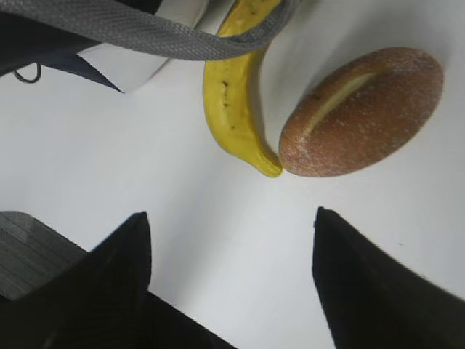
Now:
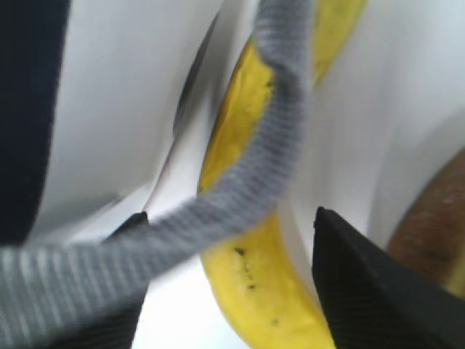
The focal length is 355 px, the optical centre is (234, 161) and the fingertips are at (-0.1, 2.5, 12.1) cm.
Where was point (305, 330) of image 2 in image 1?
[247, 138]
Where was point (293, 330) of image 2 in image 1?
[240, 135]
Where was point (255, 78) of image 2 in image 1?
out of view
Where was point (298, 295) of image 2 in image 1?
[249, 119]
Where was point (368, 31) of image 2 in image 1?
out of view
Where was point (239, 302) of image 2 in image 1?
[217, 111]
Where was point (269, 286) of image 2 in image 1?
[235, 107]
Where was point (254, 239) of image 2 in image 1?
[235, 80]
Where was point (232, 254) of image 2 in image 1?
[220, 83]
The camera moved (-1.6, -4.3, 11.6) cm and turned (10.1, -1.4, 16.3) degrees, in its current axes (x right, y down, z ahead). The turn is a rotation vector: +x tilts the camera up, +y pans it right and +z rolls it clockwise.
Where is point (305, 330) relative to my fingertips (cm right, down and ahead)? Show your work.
In image 1: (247, 138)
Lens distortion: small
Corrected for the turn = (247, 138) rotated by (-10.1, 1.4, -16.3) degrees = (258, 196)
Parallax in y = 196 - 330 = -134 px
Pixels from centre = 196 - 161 = 35 px
Depth = (focal length × move down - pixels from centre × move ahead) / parallax = (355 × (-4.3) - 35 × 11.6) / (-134) = (-1526.5 - 406) / (-134) = -1932.5 / (-134) = 14.4 cm
Right of the camera = (x - centre x) × depth / focal length = (305 - 234) × 14.4 / 355 = 2.9 cm
Down from the camera = (y - centre y) × depth / focal length = (330 - 161) × 14.4 / 355 = 6.9 cm
From the fingertips = (right, down, depth) - fingertips = (2.9, 6.9, 14.4) - (-0.1, 2.5, 12.1) = (3.0, 4.4, 2.3) cm
Between the fingers? no
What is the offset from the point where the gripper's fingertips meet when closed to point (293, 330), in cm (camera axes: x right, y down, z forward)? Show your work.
In image 1: (240, 135)
Lens distortion: small
Corrected for the turn = (240, 135) rotated by (-10.1, 1.4, -16.3) degrees = (250, 195)
Parallax in y = 195 - 330 = -135 px
Pixels from centre = 195 - 161 = 34 px
Depth = (focal length × move down - pixels from centre × move ahead) / parallax = (355 × (-4.3) - 34 × 11.6) / (-135) = (-1526.5 - 394.4) / (-135) = -1920.9 / (-135) = 14.2 cm
Right of the camera = (x - centre x) × depth / focal length = (293 - 234) × 14.2 / 355 = 2.4 cm
Down from the camera = (y - centre y) × depth / focal length = (330 - 161) × 14.2 / 355 = 6.8 cm
From the fingertips = (right, down, depth) - fingertips = (2.4, 6.8, 14.2) - (-0.1, 2.5, 12.1) = (2.5, 4.3, 2.1) cm
Between the fingers? no
